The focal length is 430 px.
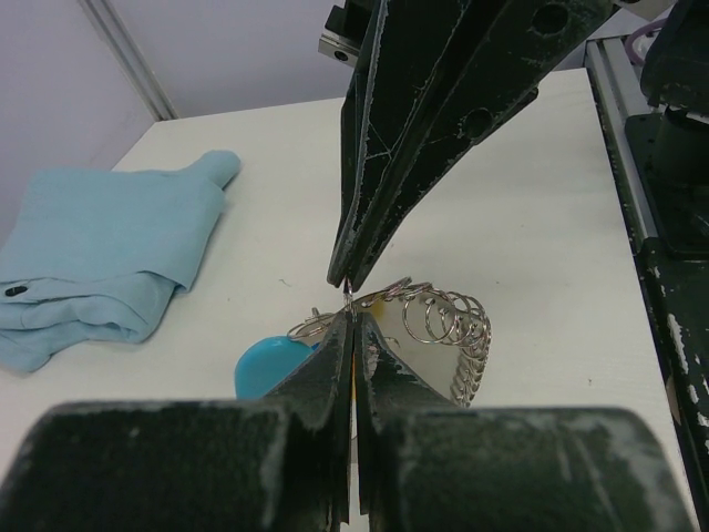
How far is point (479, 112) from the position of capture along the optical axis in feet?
0.398

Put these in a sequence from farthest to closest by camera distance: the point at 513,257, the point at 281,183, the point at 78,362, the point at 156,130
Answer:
the point at 156,130, the point at 281,183, the point at 78,362, the point at 513,257

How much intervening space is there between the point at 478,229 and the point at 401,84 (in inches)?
12.10

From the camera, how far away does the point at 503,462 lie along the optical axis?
1.21 inches

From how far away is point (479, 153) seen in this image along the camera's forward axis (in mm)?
488

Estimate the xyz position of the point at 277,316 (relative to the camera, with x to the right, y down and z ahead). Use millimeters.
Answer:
(-77, 47, 397)

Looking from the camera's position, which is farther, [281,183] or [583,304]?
[281,183]

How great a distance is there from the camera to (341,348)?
4.25 inches

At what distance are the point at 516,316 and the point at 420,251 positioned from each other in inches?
4.35

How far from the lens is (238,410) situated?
34mm

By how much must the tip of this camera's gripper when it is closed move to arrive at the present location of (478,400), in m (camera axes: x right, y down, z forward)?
(0.084, 0.075, 0.152)

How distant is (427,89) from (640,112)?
465mm

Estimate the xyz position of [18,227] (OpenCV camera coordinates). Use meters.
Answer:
(-0.395, -0.043, 0.492)

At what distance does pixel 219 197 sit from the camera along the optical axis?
49.7cm

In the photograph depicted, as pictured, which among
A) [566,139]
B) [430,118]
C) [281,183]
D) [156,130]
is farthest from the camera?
[156,130]

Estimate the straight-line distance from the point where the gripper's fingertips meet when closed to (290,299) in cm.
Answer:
26.6

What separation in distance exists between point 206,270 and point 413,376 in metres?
0.412

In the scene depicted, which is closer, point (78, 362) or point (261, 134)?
point (78, 362)

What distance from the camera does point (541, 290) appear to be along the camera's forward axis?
350 millimetres

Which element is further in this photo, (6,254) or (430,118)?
(6,254)

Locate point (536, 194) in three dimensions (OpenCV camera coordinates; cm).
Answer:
(17.3, -6.9, 42.4)

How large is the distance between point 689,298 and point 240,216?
1.448 ft

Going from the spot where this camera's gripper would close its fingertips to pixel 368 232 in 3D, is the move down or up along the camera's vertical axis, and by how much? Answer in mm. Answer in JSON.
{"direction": "up", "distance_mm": 31}

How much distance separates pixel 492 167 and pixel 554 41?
380mm

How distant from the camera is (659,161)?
1.237ft

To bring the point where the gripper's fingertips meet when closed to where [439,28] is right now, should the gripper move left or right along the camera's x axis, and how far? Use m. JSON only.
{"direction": "right", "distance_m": 0.022}

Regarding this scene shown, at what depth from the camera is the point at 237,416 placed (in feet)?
0.109
